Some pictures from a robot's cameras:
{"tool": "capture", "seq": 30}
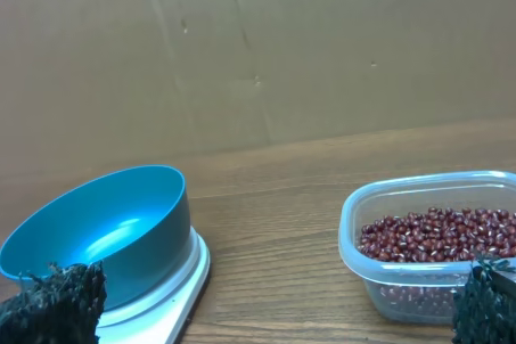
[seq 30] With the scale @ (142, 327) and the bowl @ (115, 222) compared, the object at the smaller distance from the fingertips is the scale.
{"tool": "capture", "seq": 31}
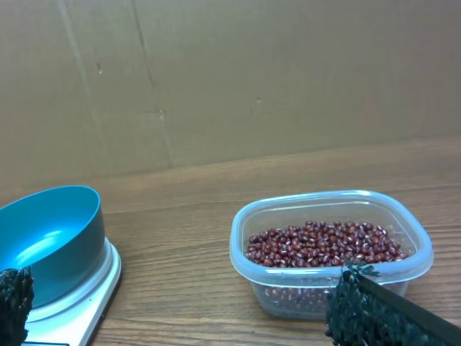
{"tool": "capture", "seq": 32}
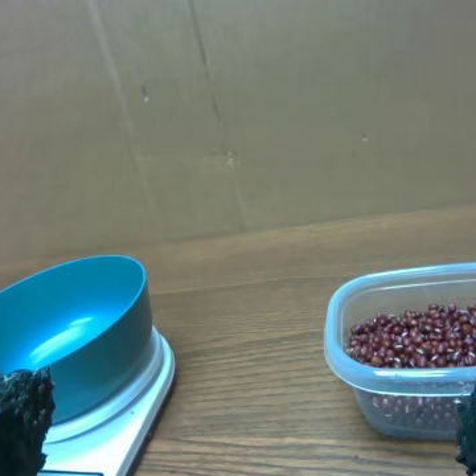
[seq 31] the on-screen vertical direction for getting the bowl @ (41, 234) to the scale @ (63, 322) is down
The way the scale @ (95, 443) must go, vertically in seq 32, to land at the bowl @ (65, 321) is up.
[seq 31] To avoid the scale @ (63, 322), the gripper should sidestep right.
